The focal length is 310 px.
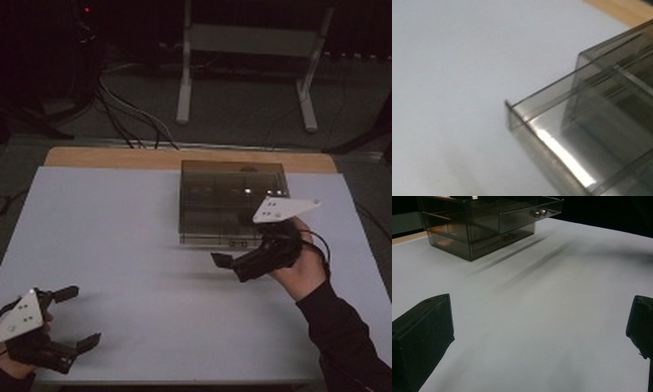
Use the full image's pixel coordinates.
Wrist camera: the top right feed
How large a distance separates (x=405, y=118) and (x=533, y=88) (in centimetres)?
14.7

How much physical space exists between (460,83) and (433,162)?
0.110m

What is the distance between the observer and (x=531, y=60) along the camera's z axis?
1.295 ft

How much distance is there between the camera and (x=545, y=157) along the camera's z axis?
0.655ft

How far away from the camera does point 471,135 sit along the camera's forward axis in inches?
12.22

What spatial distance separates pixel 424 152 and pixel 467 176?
0.052 metres

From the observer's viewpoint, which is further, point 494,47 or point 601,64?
point 494,47

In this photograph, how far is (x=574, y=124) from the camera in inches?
11.32

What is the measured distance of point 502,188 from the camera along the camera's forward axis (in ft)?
0.898

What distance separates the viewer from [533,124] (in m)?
0.235

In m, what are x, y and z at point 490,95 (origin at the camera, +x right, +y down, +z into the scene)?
(-0.037, -0.002, 0.350)

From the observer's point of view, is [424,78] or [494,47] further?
[494,47]

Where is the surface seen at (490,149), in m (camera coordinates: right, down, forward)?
(-0.032, 0.051, 0.300)

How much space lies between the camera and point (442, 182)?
27.3cm

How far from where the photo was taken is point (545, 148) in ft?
0.632

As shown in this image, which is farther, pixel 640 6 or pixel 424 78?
pixel 640 6

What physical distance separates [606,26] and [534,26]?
9.8 cm

